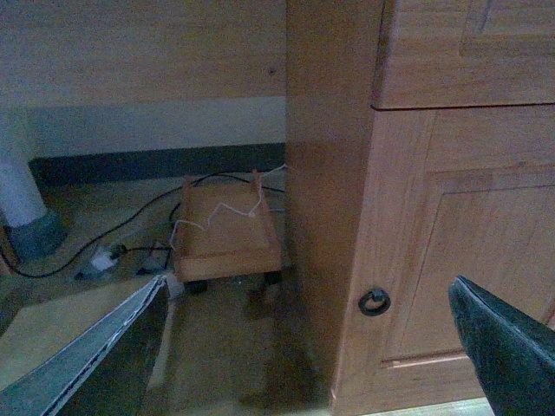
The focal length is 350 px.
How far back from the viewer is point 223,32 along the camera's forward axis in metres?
0.641

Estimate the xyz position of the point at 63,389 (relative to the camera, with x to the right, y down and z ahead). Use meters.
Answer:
(-0.038, 0.031, 0.061)

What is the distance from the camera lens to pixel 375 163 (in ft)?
1.108

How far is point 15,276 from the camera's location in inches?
42.60

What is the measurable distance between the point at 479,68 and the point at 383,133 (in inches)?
3.98

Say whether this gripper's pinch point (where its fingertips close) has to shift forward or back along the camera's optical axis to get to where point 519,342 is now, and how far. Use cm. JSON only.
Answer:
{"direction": "back", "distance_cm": 2.5}

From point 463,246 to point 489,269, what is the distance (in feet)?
0.216

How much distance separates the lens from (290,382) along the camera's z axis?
2.214ft

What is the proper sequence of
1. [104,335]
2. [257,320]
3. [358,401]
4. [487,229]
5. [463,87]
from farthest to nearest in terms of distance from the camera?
[257,320], [358,401], [487,229], [463,87], [104,335]

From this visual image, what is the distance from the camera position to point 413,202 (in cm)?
36.9

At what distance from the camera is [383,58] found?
294 millimetres

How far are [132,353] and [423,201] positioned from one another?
0.351m

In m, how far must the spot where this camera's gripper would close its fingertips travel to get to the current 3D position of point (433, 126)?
0.280

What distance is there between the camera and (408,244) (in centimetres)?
40.1

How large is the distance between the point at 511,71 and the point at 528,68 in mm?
16

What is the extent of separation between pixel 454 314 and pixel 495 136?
0.308 metres

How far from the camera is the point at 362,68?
324 millimetres

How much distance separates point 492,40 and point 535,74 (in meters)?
0.061

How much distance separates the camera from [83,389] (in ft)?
0.210

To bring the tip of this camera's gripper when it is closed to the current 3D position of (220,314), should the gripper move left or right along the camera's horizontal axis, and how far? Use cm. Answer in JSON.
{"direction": "left", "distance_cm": 15.0}

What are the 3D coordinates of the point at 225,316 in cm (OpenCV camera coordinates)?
(-13.0, 26.0, 85.4)

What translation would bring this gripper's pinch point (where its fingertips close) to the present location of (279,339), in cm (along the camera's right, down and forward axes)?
(-0.3, 26.6, 68.1)

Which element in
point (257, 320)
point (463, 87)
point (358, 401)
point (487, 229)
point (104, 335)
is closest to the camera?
point (104, 335)

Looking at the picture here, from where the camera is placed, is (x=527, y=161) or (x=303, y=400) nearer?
(x=527, y=161)

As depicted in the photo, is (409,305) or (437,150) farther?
(409,305)

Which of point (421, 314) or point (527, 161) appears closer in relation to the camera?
point (527, 161)

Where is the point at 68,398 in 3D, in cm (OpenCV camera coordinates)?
(-3.7, 3.3, 6.0)
